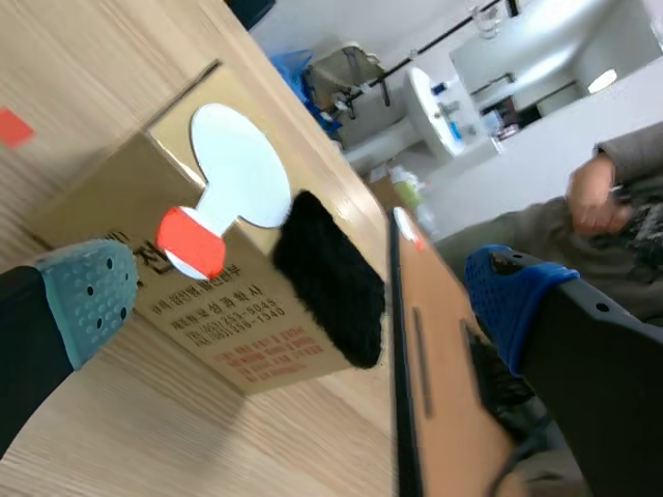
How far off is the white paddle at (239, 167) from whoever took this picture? 0.205 m
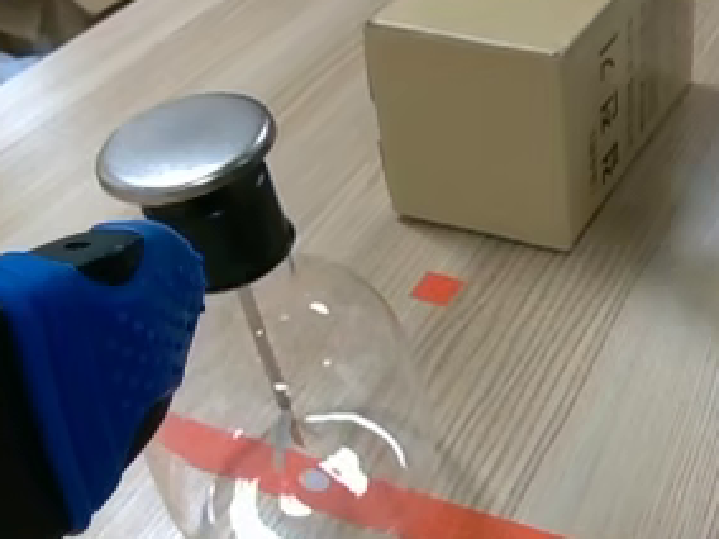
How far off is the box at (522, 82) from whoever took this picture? 0.408 m
